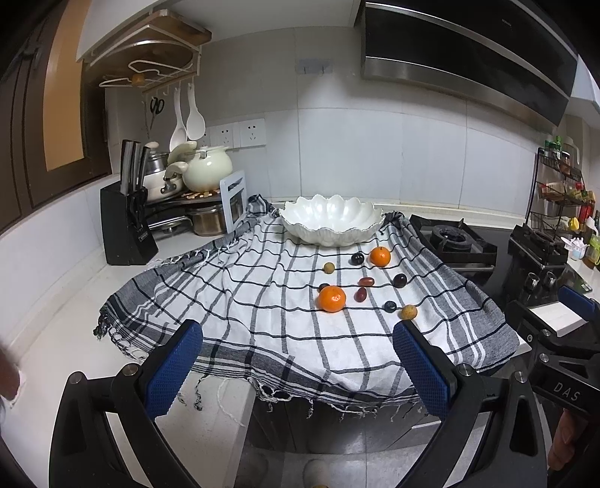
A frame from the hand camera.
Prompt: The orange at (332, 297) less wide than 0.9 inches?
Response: no

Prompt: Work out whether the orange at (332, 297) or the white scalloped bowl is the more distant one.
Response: the white scalloped bowl

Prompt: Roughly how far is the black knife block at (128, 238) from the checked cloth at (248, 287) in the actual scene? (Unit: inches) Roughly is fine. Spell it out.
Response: fourteen inches

